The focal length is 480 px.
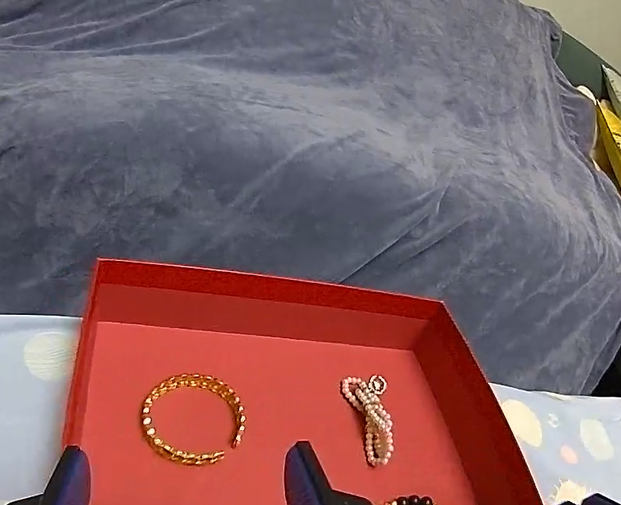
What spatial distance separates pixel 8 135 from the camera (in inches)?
22.19

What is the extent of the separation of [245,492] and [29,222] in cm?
56.0

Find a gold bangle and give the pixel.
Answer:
(192, 420)

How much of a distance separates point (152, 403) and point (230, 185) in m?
0.467

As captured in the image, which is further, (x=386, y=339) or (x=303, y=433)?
(x=386, y=339)

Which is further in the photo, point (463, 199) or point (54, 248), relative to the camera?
point (463, 199)

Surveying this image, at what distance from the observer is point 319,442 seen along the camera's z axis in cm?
26.4

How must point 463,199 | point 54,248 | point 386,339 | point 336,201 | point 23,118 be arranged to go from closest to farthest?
point 386,339 < point 23,118 < point 54,248 < point 336,201 < point 463,199

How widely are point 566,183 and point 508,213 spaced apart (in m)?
0.376

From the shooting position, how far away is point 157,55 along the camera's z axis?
0.855 meters

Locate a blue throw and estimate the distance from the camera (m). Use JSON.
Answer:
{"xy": [149, 110], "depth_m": 0.645}

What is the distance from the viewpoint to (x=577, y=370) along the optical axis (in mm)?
966

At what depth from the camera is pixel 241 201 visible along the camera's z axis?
684mm

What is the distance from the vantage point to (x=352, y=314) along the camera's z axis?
32.7 cm

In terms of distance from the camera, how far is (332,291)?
0.314m

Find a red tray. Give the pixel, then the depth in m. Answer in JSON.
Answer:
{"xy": [109, 313], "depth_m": 0.277}

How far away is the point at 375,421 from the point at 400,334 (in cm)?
8.9

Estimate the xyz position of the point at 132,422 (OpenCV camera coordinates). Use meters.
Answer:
(-0.092, 0.089, 0.230)

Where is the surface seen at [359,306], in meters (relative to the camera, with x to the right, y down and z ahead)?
(0.034, 0.036, 0.326)

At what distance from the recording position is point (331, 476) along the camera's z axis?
246 mm
